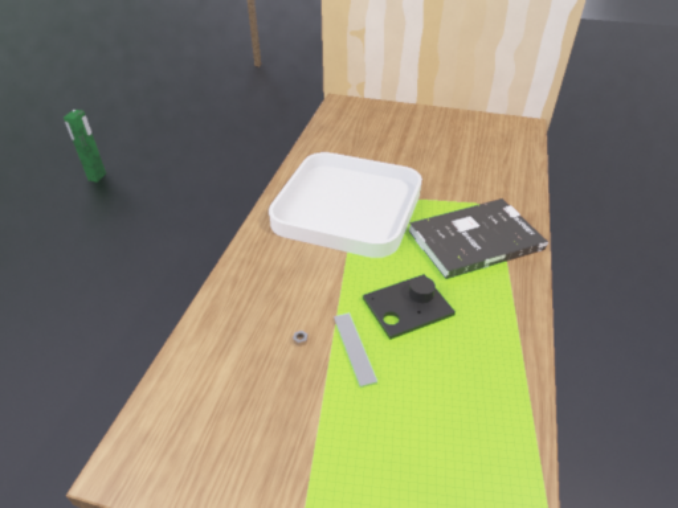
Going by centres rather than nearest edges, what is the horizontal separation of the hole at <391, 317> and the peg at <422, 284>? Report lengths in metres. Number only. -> 0.069
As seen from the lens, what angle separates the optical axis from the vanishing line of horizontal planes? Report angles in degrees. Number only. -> 42
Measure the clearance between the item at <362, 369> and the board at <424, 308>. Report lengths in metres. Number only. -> 0.033
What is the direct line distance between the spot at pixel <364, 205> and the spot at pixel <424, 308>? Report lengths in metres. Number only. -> 0.277
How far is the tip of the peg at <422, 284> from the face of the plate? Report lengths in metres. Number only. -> 0.021
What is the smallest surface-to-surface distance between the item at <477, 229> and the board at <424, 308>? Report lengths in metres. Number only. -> 0.030
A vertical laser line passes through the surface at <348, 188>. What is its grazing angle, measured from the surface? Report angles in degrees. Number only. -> 90
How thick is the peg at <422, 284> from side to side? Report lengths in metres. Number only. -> 0.039
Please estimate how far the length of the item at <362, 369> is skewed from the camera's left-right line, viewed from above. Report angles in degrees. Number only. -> 73
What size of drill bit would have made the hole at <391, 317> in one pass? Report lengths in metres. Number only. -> 0.024
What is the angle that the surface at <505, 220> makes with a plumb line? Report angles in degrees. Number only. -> 90
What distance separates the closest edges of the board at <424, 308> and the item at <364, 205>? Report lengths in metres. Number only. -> 0.071
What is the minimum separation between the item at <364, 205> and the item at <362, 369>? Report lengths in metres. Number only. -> 0.135
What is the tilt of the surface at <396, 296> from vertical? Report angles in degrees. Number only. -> 90
